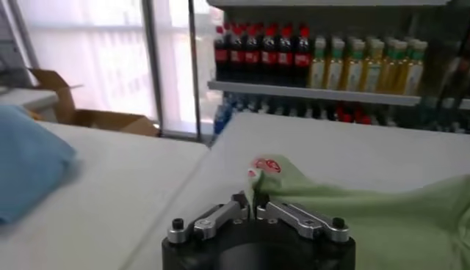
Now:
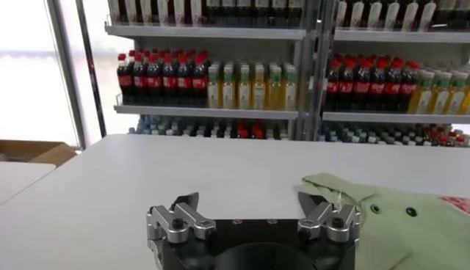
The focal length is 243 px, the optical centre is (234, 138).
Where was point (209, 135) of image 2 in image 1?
[302, 118]
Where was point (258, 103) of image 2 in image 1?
[370, 85]
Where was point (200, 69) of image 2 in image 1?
[306, 43]
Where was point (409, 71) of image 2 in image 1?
out of view
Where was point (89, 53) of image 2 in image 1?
[192, 25]
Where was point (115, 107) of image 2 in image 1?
[209, 83]
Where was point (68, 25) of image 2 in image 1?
out of view
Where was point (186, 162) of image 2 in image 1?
[351, 154]
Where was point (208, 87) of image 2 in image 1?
[312, 64]
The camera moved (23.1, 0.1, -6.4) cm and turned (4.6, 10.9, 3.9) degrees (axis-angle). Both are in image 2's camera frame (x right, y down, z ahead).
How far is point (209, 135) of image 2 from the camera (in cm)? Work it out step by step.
In image 1: (302, 118)
Lens distortion: small
With the camera's turn undone = (302, 118) rotated by (-4.6, -10.9, -3.9) degrees = (253, 135)
Disparity in x = 253 − 209 = 44 px
Pixels from centre = 253 − 234 = 19 px
Depth = (focal length × move right − pixels from centre × move ahead) ÷ disparity = (243 × 23.1 − 19 × (-6.4)) ÷ 44 = (5613.3 − (-121.6)) ÷ 44 = 5734.9 ÷ 44 = 130.3 cm
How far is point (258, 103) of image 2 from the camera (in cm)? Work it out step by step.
In image 1: (370, 85)
Lens distortion: small
With the camera's turn undone = (370, 85) rotated by (-4.6, -10.9, -3.9) degrees = (310, 102)
Disparity in x = 310 − 258 = 52 px
Pixels from centre = 310 − 234 = 76 px
Depth = (focal length × move right − pixels from centre × move ahead) ÷ disparity = (243 × 23.1 − 76 × (-6.4)) ÷ 52 = (5613.3 − (-486.4)) ÷ 52 = 6099.7 ÷ 52 = 117.3 cm
